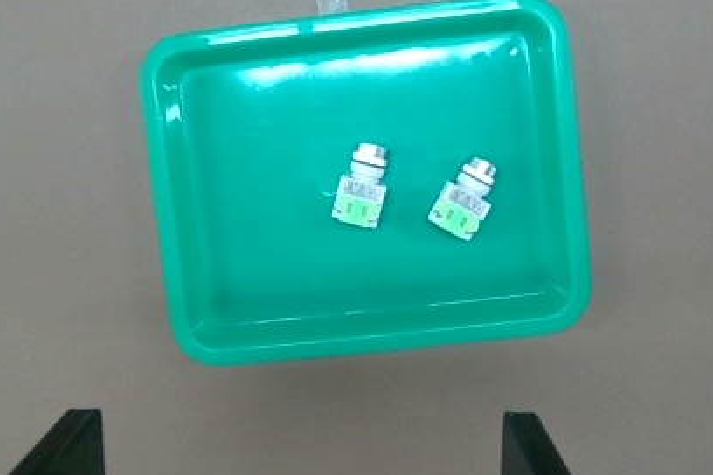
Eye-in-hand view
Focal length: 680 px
Question: Give me the in-plane correction for aiming the gripper at the green tray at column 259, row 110. [centimeters] Digits only. Count right and up as positive.
Answer: [-6.2, +7.7]

